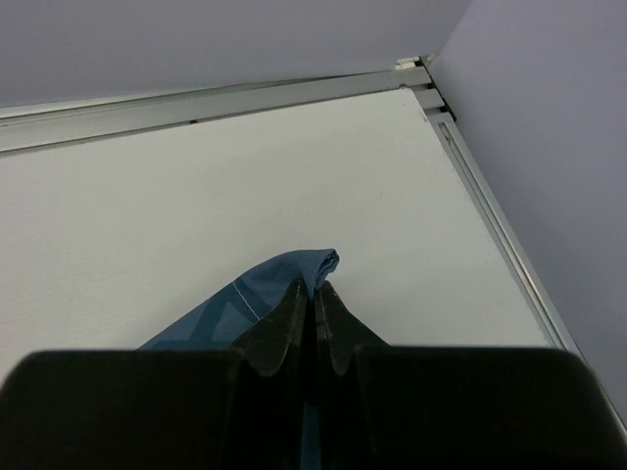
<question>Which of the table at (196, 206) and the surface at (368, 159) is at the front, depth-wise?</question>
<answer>Of the surface at (368, 159) and the table at (196, 206), the one nearer the lens is the table at (196, 206).</answer>
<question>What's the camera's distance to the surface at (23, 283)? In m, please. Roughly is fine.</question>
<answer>From the lens, the surface at (23, 283) is about 0.23 meters away.</answer>
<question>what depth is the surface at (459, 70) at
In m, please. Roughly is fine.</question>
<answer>From the lens, the surface at (459, 70) is about 0.37 meters away.</answer>
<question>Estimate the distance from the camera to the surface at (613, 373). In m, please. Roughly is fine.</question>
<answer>The surface at (613, 373) lies at roughly 0.31 meters from the camera.</answer>
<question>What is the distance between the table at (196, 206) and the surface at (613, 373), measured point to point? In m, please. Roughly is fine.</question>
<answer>The actual distance between the table at (196, 206) and the surface at (613, 373) is close to 0.36 meters.</answer>
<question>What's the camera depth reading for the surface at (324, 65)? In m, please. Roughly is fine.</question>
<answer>In camera coordinates, the surface at (324, 65) has a depth of 0.35 meters.</answer>
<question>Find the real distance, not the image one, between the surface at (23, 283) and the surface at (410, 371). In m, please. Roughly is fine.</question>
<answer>The surface at (410, 371) lies at a distance from the surface at (23, 283) of about 0.27 meters.</answer>
